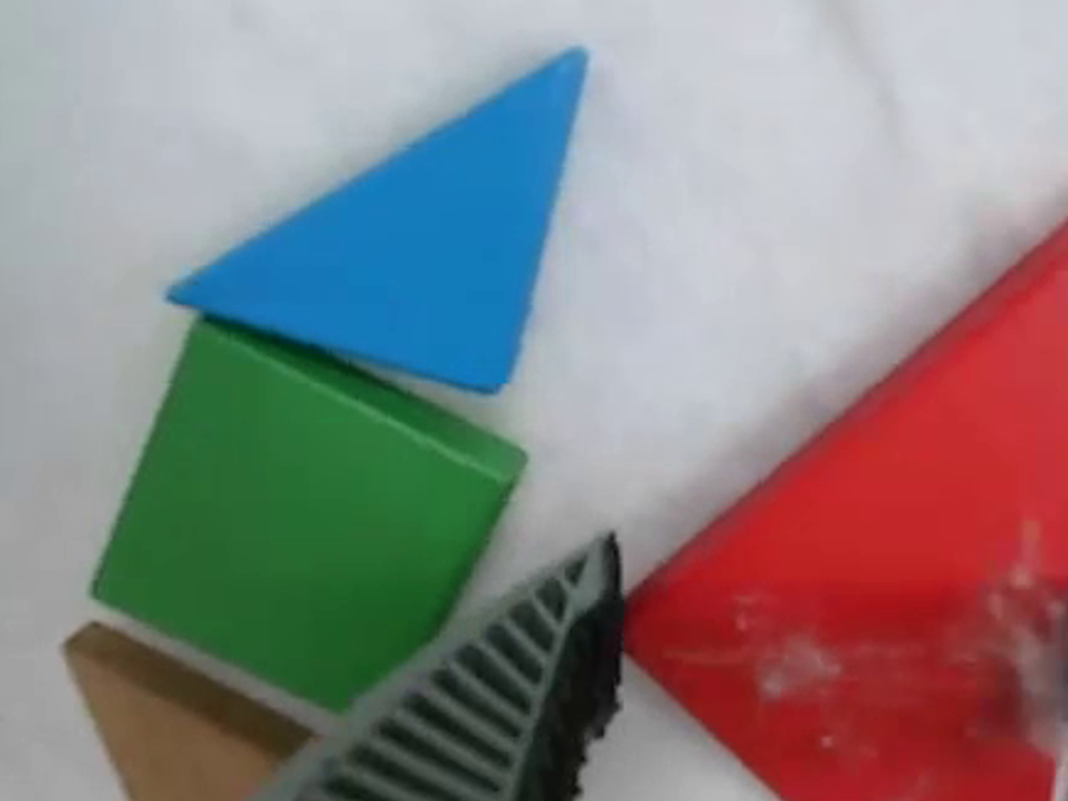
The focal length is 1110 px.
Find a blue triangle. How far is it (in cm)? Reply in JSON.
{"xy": [421, 237], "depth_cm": 10.2}
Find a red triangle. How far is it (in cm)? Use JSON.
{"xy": [902, 531], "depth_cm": 11.1}
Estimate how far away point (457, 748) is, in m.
0.09
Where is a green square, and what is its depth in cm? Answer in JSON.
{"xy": [295, 519], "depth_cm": 11.0}
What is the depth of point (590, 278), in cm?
11.1
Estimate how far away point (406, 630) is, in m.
0.11
